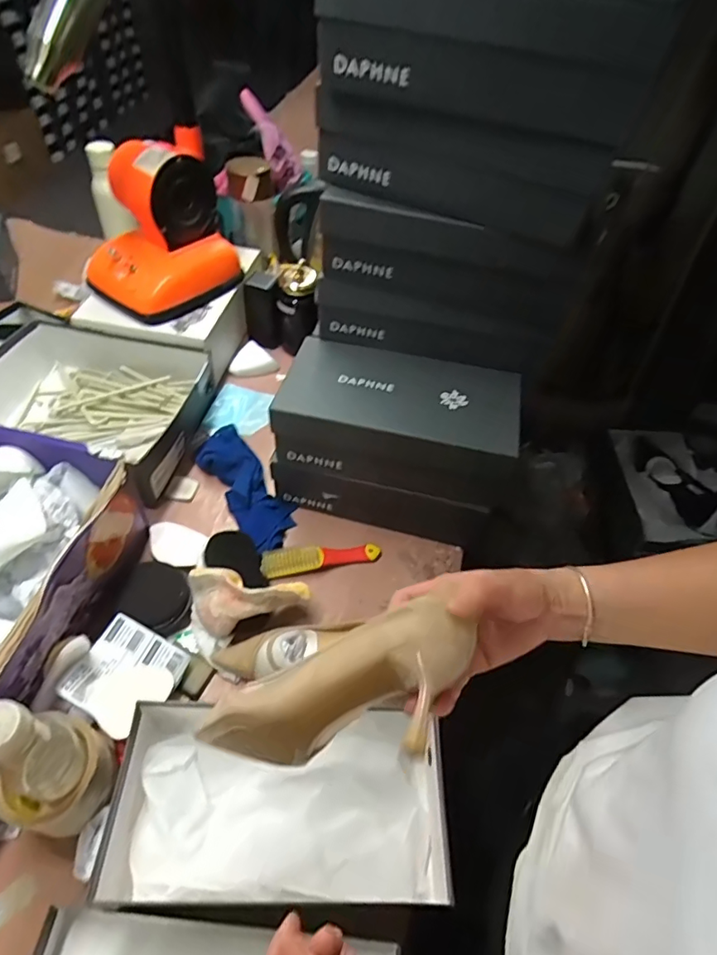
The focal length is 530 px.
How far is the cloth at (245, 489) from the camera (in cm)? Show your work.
Endpoints: (203, 441), (282, 546)
Real size ≈ 19.4 cm
Size in pixels = sqrt((282 - 203)^2 + (546 - 441)^2) = 131 px
Distance = focal length * real size / size in pixels = 530 * 19.4 / 131 = 78.5 cm
